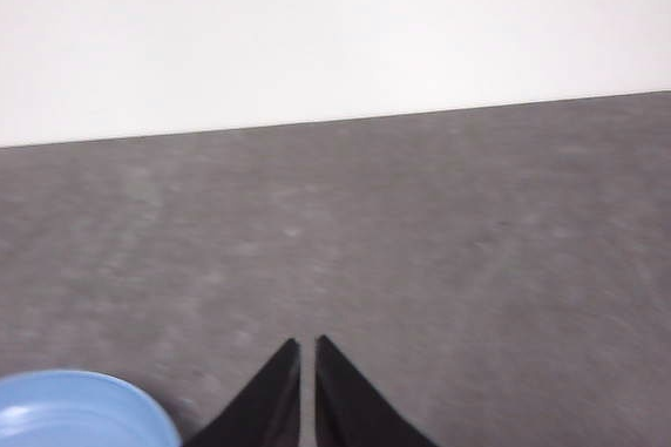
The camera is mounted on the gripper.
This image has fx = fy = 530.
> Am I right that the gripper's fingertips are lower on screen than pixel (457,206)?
Yes
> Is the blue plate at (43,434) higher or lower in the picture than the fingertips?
Lower
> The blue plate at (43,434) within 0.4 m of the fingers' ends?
Yes
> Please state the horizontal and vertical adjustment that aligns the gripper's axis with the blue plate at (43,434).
0.164 m left, 0.169 m down
